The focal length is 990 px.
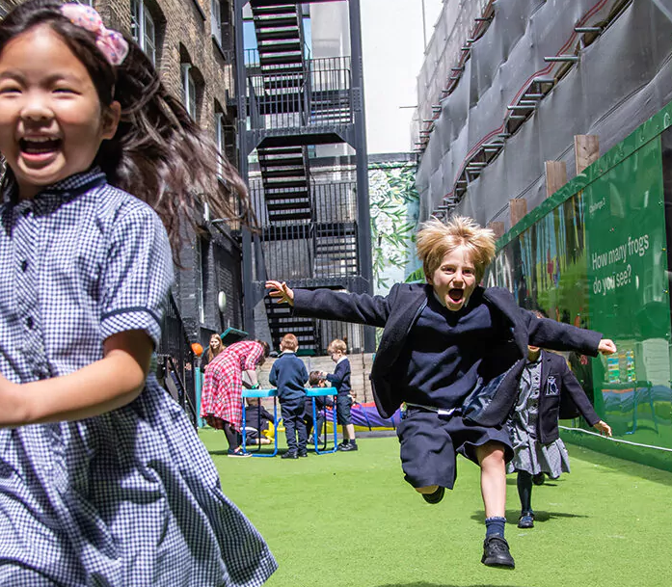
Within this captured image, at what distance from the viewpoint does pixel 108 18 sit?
52.4 feet

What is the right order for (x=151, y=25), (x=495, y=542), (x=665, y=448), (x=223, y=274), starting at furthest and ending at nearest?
(x=223, y=274) → (x=151, y=25) → (x=665, y=448) → (x=495, y=542)

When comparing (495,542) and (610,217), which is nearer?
(495,542)

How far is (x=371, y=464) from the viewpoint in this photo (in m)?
11.4

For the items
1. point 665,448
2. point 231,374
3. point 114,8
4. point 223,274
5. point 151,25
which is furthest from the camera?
point 223,274

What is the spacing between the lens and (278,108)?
25.4 m

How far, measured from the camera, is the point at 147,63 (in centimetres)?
219

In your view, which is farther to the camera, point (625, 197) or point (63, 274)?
point (625, 197)

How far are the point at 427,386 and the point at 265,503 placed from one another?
13.1ft

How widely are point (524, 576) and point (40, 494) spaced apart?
356cm

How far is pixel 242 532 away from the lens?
78.5 inches

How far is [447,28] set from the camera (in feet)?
85.0

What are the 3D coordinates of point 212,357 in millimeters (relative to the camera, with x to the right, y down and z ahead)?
(-1867, 963, 14988)

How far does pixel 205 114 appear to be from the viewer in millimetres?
24853

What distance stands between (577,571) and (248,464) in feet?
25.2

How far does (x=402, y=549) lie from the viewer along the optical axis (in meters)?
5.66

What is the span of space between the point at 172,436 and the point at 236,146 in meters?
26.8

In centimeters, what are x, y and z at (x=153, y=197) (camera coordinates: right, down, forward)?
(-40, -21, 220)

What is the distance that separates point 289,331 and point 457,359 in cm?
2151

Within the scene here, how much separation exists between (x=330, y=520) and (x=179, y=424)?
17.4ft

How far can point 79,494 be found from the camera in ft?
5.65

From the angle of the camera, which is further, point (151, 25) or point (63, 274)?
point (151, 25)

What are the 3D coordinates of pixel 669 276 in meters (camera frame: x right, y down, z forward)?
(2.84, -0.15, 8.42)
